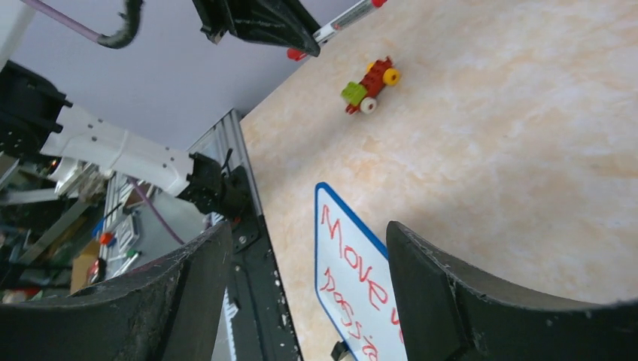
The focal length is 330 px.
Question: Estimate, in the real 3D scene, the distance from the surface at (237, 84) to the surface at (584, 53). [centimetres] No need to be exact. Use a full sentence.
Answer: As the crow flies, the surface at (237, 84) to the surface at (584, 53) is 68 cm.

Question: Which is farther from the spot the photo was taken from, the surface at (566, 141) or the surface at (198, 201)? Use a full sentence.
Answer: From the camera's viewpoint, the farther of the surface at (566, 141) and the surface at (198, 201) is the surface at (198, 201).

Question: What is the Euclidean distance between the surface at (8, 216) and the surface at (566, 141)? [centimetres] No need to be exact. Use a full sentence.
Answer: From the surface at (8, 216) to the surface at (566, 141) it is 394 cm.

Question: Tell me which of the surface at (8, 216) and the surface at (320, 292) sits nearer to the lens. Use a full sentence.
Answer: In the depth comparison of the surface at (8, 216) and the surface at (320, 292), the closer one is the surface at (320, 292).

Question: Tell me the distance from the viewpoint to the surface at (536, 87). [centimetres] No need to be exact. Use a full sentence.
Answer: Seen from the camera, the surface at (536, 87) lies at a depth of 43 cm.

